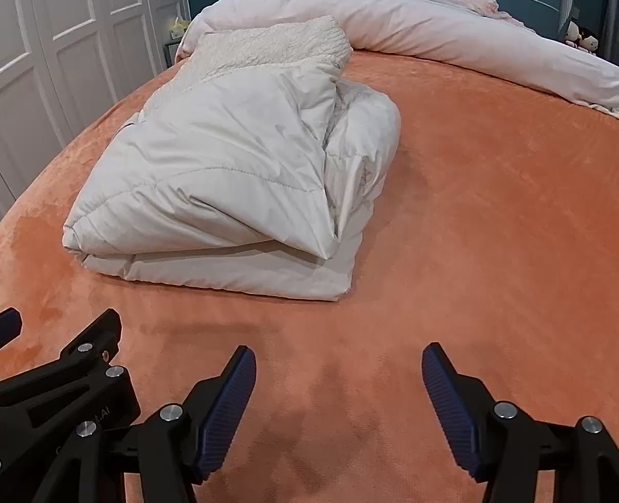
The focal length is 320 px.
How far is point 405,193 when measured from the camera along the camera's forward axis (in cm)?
33.2

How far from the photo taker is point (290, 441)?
17.9 centimetres

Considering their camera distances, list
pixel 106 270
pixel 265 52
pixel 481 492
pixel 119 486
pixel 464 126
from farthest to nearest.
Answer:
pixel 464 126 > pixel 265 52 > pixel 106 270 > pixel 481 492 > pixel 119 486

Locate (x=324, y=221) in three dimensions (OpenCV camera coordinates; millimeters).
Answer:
(11, -22, 235)

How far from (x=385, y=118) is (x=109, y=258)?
1.038 ft

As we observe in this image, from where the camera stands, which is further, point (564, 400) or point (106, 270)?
point (106, 270)

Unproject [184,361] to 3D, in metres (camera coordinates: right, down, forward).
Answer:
(-0.097, 0.082, 0.219)

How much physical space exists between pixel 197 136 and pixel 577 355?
380 mm

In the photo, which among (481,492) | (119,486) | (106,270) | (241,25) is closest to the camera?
(119,486)

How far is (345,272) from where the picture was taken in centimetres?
24.6

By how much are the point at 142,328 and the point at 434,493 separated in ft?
0.84

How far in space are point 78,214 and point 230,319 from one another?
21.2 cm

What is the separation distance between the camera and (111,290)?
26.9 centimetres

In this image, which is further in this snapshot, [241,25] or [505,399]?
[241,25]

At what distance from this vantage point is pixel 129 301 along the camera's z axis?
26.0 centimetres

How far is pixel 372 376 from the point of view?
0.672ft

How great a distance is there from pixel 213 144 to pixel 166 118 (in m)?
0.09

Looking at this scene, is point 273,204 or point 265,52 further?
point 265,52

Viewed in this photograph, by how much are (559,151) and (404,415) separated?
1.717 ft

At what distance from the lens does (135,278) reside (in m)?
0.27

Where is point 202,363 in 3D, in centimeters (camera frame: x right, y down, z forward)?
(-8.2, 8.3, 21.7)

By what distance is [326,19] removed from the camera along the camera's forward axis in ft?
1.03

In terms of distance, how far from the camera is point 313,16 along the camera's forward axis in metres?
0.74
